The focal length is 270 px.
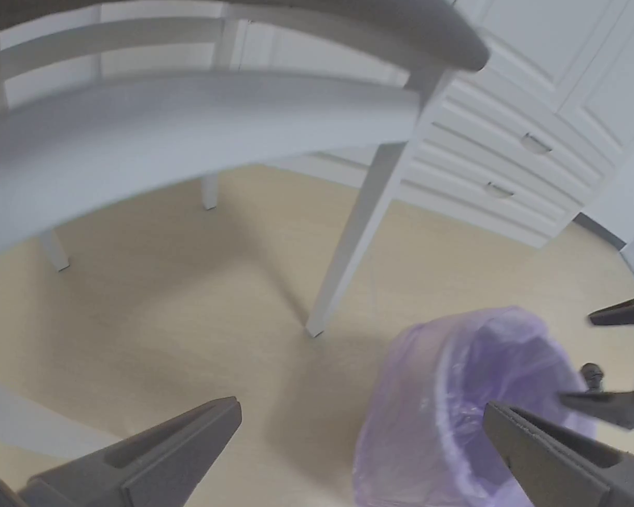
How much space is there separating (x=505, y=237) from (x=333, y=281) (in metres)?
0.868

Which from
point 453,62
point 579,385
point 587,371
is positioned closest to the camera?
point 453,62

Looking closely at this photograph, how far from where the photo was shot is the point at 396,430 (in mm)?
192

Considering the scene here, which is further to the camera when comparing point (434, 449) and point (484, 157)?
point (484, 157)

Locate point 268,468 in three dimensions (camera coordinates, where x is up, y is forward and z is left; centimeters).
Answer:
(-28.3, 29.5, 7.5)

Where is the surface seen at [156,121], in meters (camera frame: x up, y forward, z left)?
(0.042, 0.076, 0.052)

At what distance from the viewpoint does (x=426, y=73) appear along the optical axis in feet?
0.544

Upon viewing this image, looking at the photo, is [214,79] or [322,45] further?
[322,45]

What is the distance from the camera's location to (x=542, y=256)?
0.866 meters

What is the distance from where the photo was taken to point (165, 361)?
36.3 centimetres

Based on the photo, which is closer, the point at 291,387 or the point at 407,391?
the point at 407,391

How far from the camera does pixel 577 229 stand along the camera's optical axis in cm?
129.7

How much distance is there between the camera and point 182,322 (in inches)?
16.18

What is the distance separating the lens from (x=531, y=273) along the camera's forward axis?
2.478 feet

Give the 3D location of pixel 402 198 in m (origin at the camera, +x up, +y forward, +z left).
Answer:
(0.177, 0.814, -0.266)

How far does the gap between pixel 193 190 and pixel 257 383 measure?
0.476 meters

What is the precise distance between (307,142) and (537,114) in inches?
30.26

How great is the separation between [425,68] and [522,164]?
2.355 feet

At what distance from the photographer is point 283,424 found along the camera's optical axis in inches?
13.39

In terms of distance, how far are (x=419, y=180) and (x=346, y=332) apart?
1.712 ft

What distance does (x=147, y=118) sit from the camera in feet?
0.240

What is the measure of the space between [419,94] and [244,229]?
18.64 inches

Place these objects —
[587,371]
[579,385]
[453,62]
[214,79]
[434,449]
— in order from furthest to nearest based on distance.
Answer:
1. [587,371]
2. [579,385]
3. [434,449]
4. [453,62]
5. [214,79]
